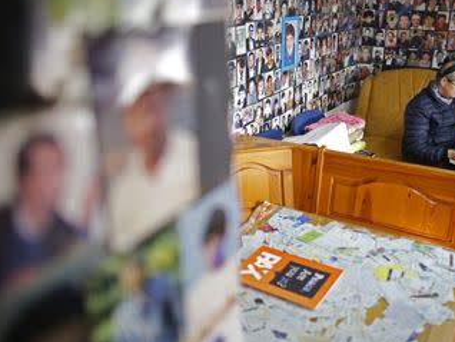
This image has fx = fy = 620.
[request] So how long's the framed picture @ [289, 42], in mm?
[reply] 390 mm.
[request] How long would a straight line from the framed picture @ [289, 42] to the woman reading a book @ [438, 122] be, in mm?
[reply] 1216 mm or so.
